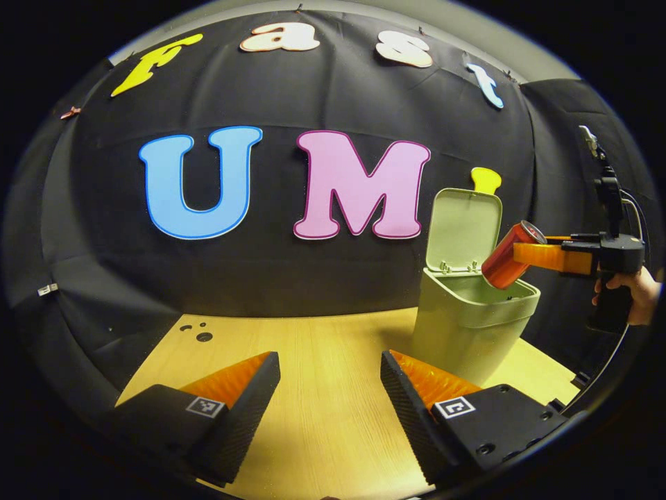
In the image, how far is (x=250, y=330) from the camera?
2.008 ft

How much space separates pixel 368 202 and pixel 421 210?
155 millimetres

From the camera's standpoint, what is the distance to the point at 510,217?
62.8 centimetres

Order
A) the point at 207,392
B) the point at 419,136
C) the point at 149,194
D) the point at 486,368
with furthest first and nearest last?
1. the point at 419,136
2. the point at 149,194
3. the point at 486,368
4. the point at 207,392

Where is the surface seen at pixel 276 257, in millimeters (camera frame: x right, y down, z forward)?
(-144, 20, 551)

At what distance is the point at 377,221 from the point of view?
1.814ft

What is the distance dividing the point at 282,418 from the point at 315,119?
723 mm

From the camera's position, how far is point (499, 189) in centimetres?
57.7

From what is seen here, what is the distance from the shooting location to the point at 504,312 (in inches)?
10.11

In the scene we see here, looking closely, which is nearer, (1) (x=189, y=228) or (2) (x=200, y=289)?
(1) (x=189, y=228)

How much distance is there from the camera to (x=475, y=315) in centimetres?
26.4

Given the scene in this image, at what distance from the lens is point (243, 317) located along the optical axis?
66.1 centimetres

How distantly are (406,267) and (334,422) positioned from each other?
50.3 cm

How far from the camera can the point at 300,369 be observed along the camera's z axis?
0.455m

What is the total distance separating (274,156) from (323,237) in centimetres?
25.1

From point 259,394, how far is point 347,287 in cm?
55.4

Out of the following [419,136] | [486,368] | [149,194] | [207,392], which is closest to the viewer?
[207,392]

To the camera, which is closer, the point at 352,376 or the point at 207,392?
the point at 207,392

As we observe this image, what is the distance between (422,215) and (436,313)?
0.319 m

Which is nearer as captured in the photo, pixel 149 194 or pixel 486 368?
pixel 486 368

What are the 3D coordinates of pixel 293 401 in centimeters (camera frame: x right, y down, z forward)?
(-7.8, 35.3, 35.1)

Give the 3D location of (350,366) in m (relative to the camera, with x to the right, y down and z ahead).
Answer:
(0.045, 0.319, 0.470)

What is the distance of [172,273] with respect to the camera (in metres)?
0.513
